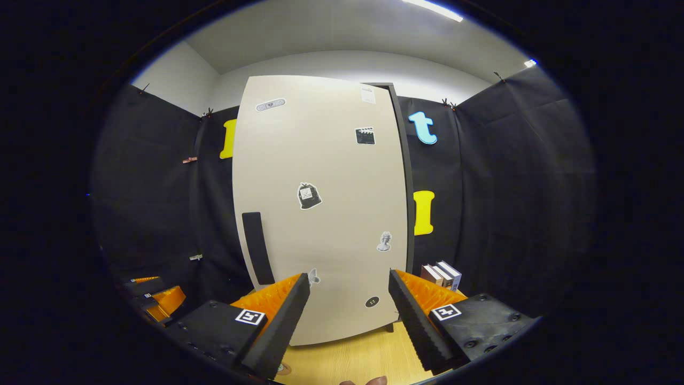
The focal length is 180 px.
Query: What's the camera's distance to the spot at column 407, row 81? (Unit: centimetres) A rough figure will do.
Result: Looks like 101 cm.
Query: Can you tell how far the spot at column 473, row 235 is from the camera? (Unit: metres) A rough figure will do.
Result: The depth is 0.83 m.
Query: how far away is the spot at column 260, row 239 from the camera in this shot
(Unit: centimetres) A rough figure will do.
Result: Roughly 24 cm.
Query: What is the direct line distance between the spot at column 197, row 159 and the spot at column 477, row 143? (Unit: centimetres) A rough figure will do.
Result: Looks like 174 cm.
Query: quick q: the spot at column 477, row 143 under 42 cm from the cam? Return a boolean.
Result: false
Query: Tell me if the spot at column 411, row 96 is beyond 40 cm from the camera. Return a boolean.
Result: true
